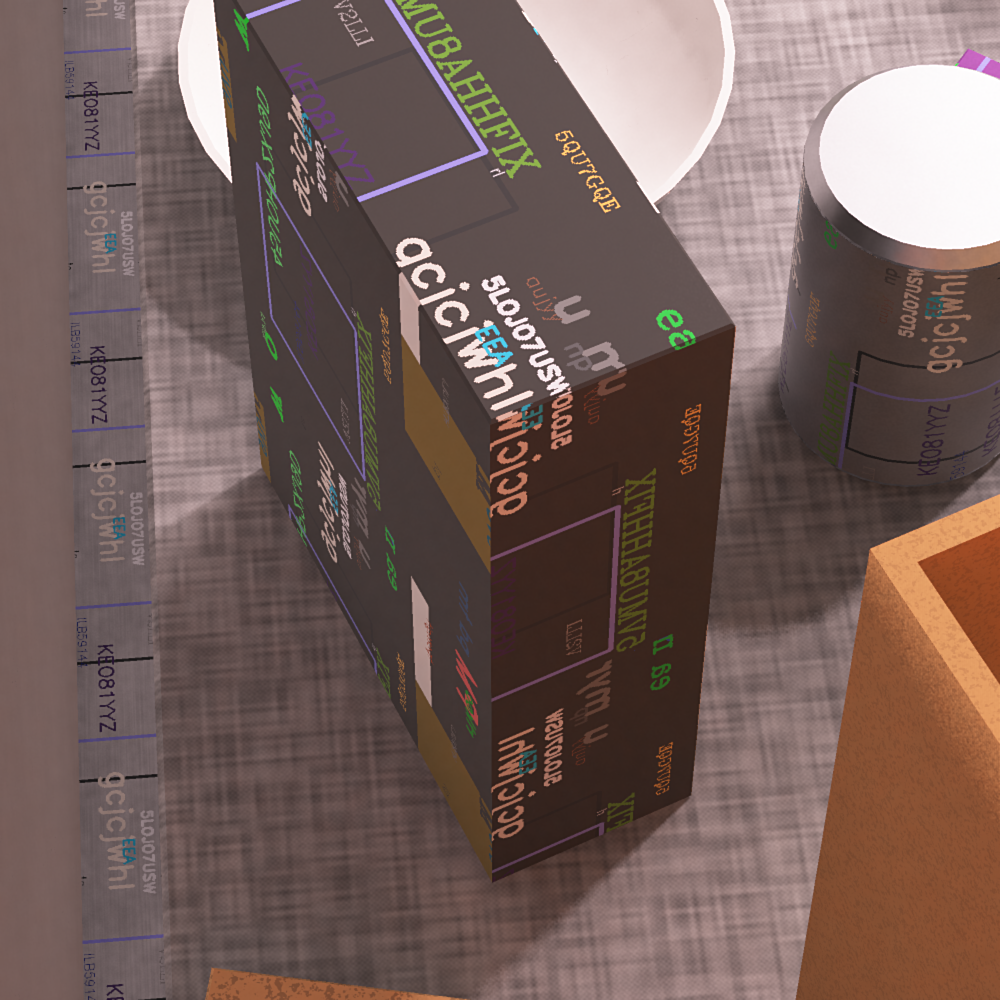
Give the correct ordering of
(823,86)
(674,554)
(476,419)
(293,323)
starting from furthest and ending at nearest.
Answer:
1. (823,86)
2. (293,323)
3. (674,554)
4. (476,419)

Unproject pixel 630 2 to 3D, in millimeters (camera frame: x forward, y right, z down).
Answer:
(1060, 42, -160)

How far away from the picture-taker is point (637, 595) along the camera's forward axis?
815 millimetres

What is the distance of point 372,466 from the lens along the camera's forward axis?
2.775ft

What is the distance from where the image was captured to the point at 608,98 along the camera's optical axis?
105.5 cm

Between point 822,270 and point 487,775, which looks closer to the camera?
point 487,775

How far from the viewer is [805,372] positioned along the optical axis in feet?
3.138

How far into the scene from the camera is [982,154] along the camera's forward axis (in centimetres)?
90.5

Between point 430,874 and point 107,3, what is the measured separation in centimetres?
155.6

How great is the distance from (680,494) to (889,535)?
0.194m

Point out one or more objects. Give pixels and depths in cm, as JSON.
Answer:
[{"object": "box", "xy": [482, 401], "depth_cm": 72.8}]

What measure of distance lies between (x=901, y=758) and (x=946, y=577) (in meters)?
0.046

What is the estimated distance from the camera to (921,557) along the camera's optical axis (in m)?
0.698

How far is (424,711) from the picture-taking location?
2.948ft

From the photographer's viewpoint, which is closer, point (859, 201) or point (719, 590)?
point (859, 201)

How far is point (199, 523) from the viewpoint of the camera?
3.180 feet

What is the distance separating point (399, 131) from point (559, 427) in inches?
3.38

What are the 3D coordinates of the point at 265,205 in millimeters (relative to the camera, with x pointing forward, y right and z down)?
(847, -60, -75)
